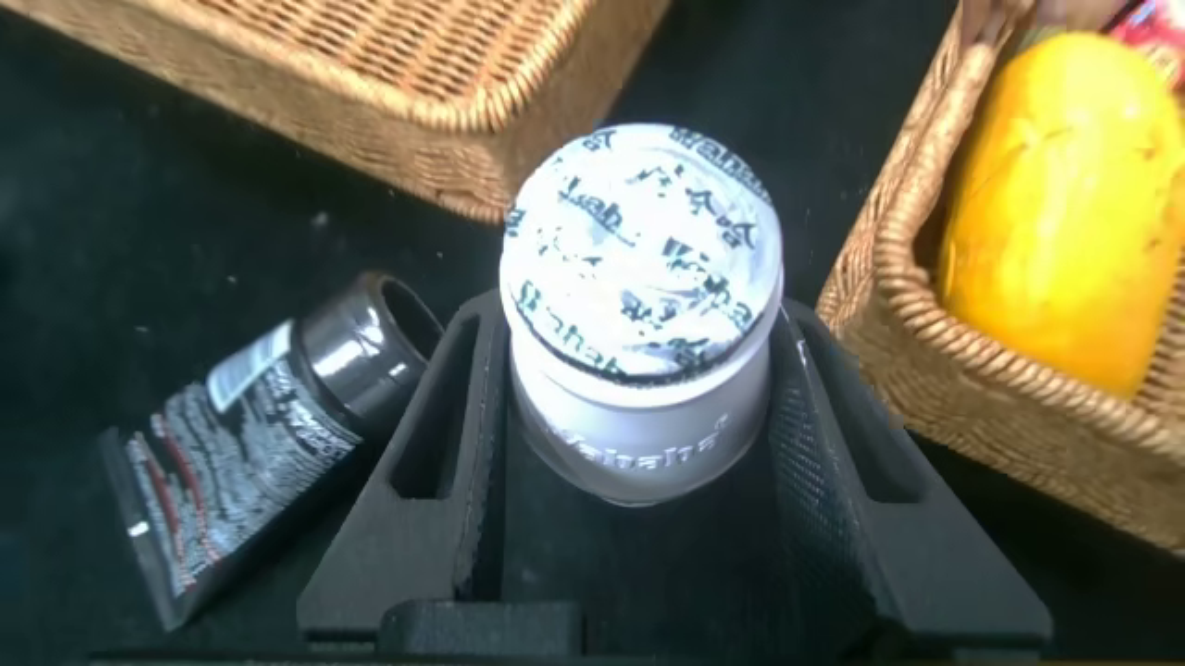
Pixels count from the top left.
Input: Which is true of the big yellow mango compared with the bottle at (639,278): it is farther from the camera, or it is closer to the camera?
Output: Farther.
Input: State whether the bottle lies to the right or left of the big yellow mango as seen in the image.
Output: Left.
Input: Would the gripper, opening to 20 millimeters, be too small for the bottle?
Output: Yep.
